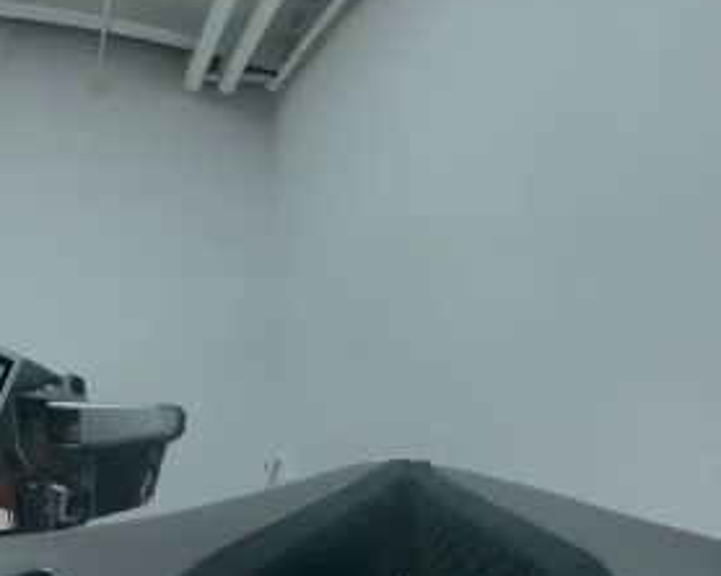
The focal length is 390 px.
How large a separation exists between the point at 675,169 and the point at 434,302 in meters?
0.56

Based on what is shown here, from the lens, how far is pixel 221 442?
4.179ft

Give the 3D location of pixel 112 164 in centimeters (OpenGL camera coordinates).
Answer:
(-97.3, 45.7, -137.7)

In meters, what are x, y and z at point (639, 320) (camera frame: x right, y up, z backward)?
(0.419, -0.057, -0.506)

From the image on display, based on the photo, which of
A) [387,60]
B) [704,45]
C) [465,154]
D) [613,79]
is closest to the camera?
[704,45]

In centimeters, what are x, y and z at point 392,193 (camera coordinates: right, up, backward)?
(8.5, 25.7, -103.7)

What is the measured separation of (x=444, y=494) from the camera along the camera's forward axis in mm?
93

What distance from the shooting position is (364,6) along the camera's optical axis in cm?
126.9

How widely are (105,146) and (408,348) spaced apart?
1.40 meters

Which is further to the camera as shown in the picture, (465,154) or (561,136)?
(465,154)

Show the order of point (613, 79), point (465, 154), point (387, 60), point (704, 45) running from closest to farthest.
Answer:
point (704, 45)
point (613, 79)
point (465, 154)
point (387, 60)

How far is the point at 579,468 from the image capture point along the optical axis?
1.878 ft

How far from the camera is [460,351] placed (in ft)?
2.66

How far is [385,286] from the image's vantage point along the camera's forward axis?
1.04 m

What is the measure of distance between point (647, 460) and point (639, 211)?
0.39m

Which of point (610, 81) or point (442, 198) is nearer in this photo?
point (610, 81)

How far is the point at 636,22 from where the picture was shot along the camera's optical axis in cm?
47.9

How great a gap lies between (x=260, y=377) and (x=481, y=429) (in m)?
0.89

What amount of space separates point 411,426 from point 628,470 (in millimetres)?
513

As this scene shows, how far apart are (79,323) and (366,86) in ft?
4.01

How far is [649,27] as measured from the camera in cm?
46.2

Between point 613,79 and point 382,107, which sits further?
point 382,107

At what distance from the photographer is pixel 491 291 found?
29.52 inches
